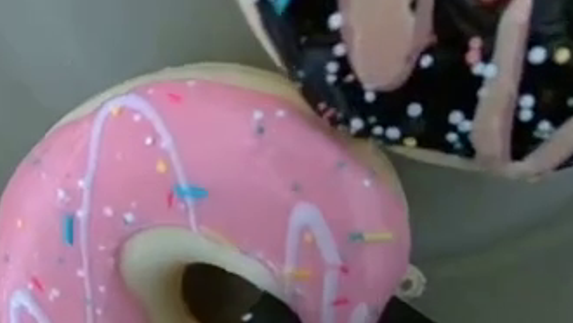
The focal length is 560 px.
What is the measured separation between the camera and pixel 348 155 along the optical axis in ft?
0.286

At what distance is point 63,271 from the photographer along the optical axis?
9.8 centimetres

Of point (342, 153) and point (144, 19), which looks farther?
point (144, 19)

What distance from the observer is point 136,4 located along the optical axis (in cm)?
11.3

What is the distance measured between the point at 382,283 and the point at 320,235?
12 mm

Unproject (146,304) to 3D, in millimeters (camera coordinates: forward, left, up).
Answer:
(102, 26, -27)

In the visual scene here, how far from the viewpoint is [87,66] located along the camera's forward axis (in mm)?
119

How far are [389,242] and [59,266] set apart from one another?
0.058m

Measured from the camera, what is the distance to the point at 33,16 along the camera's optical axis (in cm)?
11.6

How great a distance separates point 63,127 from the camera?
0.099 meters

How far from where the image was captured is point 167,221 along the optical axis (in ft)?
0.298

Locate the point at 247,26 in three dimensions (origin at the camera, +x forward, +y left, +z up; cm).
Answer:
(11.1, 0.8, 2.6)

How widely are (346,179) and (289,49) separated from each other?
21 mm

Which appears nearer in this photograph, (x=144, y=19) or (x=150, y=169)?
(x=150, y=169)

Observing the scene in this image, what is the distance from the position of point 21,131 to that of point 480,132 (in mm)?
97

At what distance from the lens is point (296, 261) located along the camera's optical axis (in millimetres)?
86

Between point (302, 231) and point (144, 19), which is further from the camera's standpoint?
point (144, 19)

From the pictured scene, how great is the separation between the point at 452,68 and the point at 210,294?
6.5cm

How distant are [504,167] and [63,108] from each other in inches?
3.56

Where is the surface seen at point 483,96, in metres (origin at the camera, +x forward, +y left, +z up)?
(0.081, -0.028, 0.009)

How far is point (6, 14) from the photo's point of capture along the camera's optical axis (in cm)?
11.6
